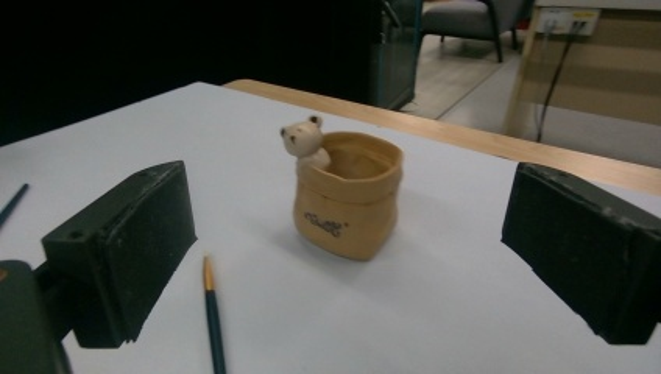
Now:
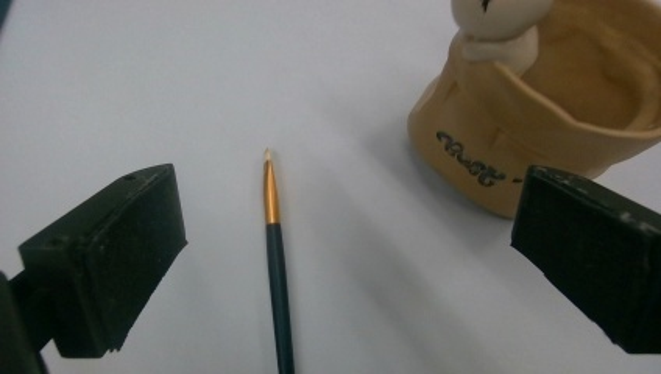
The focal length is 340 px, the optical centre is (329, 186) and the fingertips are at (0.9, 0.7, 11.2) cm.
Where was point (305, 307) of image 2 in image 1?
[235, 341]
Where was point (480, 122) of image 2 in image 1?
[317, 197]
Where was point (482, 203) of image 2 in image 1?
[341, 252]
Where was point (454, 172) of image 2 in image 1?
[320, 235]
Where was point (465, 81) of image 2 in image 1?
[304, 180]
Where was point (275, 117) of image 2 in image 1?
[211, 234]
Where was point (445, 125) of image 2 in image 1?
[305, 208]
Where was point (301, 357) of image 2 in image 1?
out of view
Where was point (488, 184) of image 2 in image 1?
[337, 234]
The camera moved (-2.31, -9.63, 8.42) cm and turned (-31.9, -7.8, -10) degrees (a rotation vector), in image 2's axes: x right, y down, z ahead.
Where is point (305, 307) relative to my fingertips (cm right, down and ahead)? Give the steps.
In image 1: (235, 341)
Lens distortion: small
Corrected for the turn = (235, 341) rotated by (31.9, 7.8, 10) degrees = (282, 128)
Disparity in y = 128 - 307 = -179 px
Pixels from centre = 128 - 186 = -58 px
Depth = (focal length · move down - pixels from centre · move ahead) / disparity = (340 · (-9.63) - (-58) · 8.42) / (-179) = (-3274.2 - (-488.36)) / (-179) = -2785.84 / (-179) = 15.6 cm
Right of the camera = (x - centre x) · depth / focal length = (305 - 329) · 15.6 / 340 = -1.1 cm
Down from the camera = (y - centre y) · depth / focal length = (307 - 186) · 15.6 / 340 = 5.6 cm
From the fingertips = (right, down, depth) - fingertips = (-1.1, 5.6, 15.6) - (0.9, 0.7, 11.2) = (-2.0, 4.9, 4.4) cm
Is that point where the fingertips would close? no
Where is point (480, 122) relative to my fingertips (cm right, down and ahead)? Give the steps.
In image 1: (317, 197)
Lens distortion: small
Corrected for the turn = (317, 197) rotated by (31.9, 7.8, 10) degrees = (383, -9)
Disparity in y = -9 - 122 = -131 px
Pixels from centre = -9 - 186 = -195 px
Depth = (focal length · move down - pixels from centre · move ahead) / disparity = (340 · (-9.63) - (-195) · 8.42) / (-131) = (-3274.2 - (-1641.9)) / (-131) = -1632.3 / (-131) = 12.5 cm
Right of the camera = (x - centre x) · depth / focal length = (480 - 329) · 12.5 / 340 = 5.6 cm
Down from the camera = (y - centre y) · depth / focal length = (122 - 186) · 12.5 / 340 = -2.4 cm
From the fingertips = (right, down, depth) - fingertips = (5.6, -2.4, 12.5) - (0.9, 0.7, 11.2) = (4.7, -3.1, 1.3) cm
Is that point where the fingertips would close? no
